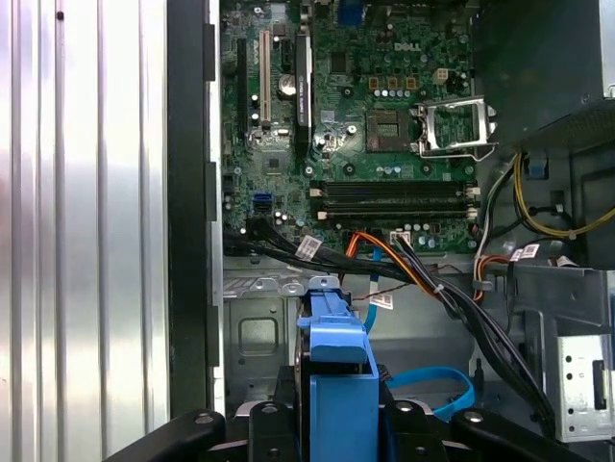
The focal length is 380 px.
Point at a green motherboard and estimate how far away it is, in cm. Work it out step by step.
Pixel: (405, 58)
Endpoints: (347, 26), (348, 237)
Apparent span = √((348 - 347)² + (237 - 26)²) = 211 px
Physical span ≈ 20.6 cm
Depth = focal length × physical span / apparent span = 380 × 20.6 / 211 = 37.1 cm
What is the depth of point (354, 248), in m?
0.320
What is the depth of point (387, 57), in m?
0.363
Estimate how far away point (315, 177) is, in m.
0.359
